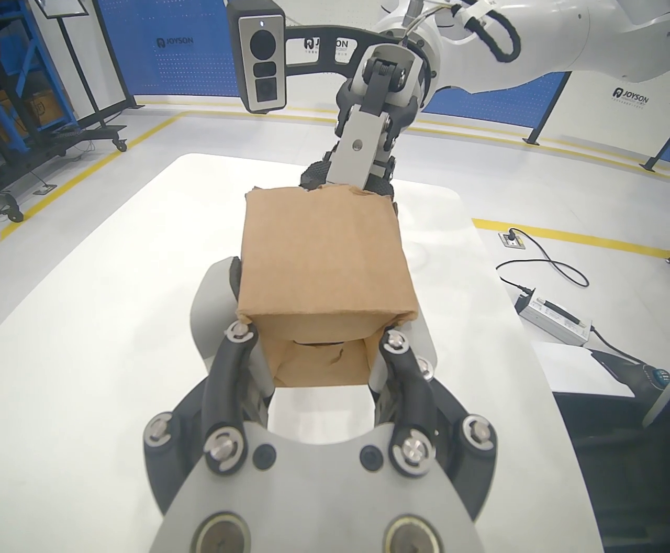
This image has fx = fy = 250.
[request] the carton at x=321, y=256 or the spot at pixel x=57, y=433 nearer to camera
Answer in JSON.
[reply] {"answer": "carton at x=321, y=256"}
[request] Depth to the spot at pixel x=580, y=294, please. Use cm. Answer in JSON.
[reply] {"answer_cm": 115.9}
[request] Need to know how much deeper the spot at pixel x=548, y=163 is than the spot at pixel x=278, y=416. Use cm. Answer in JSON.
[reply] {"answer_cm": 201.4}
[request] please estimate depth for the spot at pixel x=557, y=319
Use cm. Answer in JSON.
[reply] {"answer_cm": 96.1}
